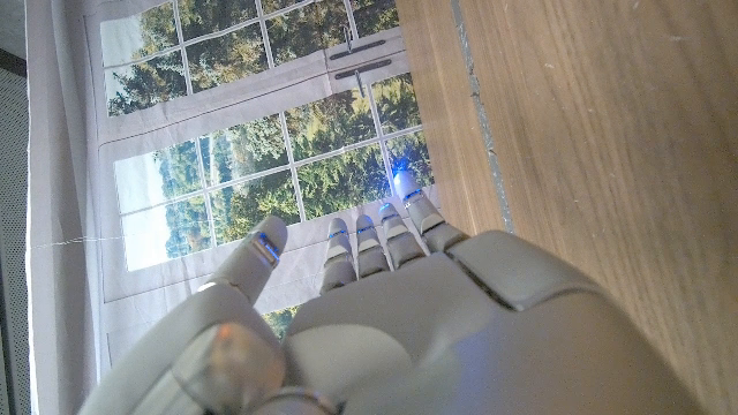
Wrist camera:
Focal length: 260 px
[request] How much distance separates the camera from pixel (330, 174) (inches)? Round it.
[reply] Maybe 21 inches.
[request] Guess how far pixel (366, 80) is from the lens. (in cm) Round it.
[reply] Roughly 55 centimetres from the viewpoint.
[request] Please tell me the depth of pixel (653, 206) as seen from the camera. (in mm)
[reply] Roughly 121 millimetres.
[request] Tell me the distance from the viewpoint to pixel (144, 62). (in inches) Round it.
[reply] 24 inches.
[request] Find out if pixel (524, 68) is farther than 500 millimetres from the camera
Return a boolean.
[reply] False
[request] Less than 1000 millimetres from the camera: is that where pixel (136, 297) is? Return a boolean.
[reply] True
